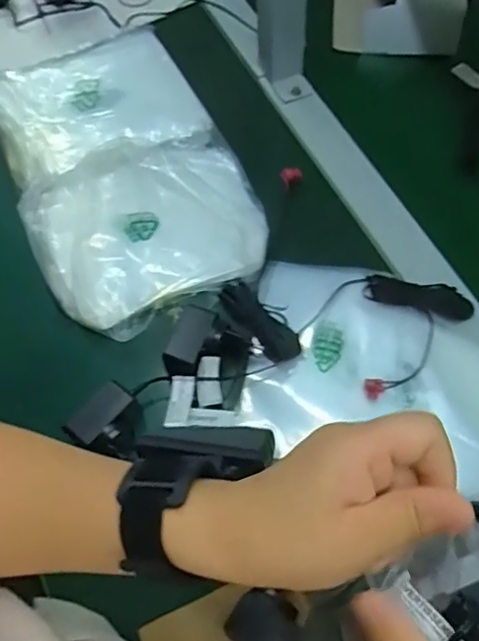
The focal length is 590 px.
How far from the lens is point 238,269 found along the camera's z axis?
576 mm

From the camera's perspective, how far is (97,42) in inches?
28.32

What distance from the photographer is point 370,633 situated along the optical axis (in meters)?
0.217

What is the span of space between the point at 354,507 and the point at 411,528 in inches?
0.99

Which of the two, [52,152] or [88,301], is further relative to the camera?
[52,152]

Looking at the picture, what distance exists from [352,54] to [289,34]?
10.2 centimetres

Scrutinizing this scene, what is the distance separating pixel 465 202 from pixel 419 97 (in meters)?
0.142

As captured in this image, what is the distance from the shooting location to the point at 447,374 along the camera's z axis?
0.520m

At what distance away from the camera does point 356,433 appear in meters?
0.235

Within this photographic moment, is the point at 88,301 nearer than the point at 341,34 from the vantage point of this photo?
Yes

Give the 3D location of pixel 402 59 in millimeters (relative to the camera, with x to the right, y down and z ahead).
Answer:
(201, -318, 747)

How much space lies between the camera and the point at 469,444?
1.593ft

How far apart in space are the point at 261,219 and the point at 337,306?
12.2 centimetres

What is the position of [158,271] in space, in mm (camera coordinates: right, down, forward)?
(-75, -45, 569)

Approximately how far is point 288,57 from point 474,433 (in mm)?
470

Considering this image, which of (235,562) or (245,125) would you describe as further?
(245,125)

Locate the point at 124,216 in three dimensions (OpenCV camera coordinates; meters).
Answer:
(-0.113, -0.101, 0.604)

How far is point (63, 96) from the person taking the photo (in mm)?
651

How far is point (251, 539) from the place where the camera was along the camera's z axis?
0.765ft

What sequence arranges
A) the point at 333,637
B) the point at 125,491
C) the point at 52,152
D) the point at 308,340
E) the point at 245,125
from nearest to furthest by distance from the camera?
the point at 125,491 < the point at 333,637 < the point at 308,340 < the point at 52,152 < the point at 245,125

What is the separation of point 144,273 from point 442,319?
283mm

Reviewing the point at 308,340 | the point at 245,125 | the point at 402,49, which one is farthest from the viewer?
the point at 245,125

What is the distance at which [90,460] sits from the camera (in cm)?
30.9
